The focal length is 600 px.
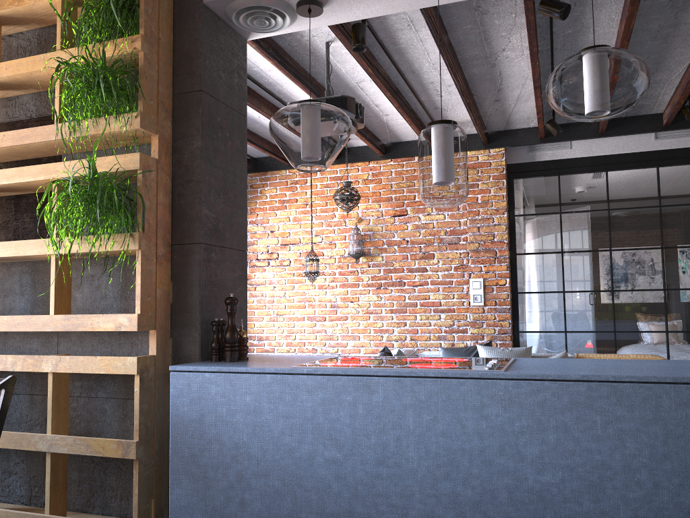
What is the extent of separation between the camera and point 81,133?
2548 mm

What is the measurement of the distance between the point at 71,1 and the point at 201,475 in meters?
2.15

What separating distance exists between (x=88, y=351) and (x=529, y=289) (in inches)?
166

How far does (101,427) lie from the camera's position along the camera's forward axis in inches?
105

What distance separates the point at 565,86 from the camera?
2.16m

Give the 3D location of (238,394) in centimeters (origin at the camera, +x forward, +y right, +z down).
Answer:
(221, -39, 49)

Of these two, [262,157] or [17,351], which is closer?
[17,351]

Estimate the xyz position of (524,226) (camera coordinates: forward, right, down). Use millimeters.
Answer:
(5793, 1741, -354)

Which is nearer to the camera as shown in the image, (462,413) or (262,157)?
(462,413)

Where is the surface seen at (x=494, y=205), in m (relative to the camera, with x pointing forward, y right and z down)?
(5.71, 1.43, -0.55)

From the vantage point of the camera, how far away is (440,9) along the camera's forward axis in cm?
337

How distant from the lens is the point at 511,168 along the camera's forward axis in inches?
230

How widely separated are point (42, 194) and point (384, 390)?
1.97 meters

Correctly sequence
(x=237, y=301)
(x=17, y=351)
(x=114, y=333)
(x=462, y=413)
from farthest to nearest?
(x=17, y=351)
(x=114, y=333)
(x=237, y=301)
(x=462, y=413)

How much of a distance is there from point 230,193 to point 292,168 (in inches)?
145

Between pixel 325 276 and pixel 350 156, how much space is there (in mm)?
1270

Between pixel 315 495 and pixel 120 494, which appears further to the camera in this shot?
pixel 120 494

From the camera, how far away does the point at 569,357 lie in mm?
5077

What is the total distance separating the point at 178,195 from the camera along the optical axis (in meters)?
2.61

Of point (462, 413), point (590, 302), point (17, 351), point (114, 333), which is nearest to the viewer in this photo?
point (462, 413)

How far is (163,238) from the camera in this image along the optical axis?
2553 mm

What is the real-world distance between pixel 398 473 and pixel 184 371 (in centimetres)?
91

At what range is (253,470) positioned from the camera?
2.17 meters
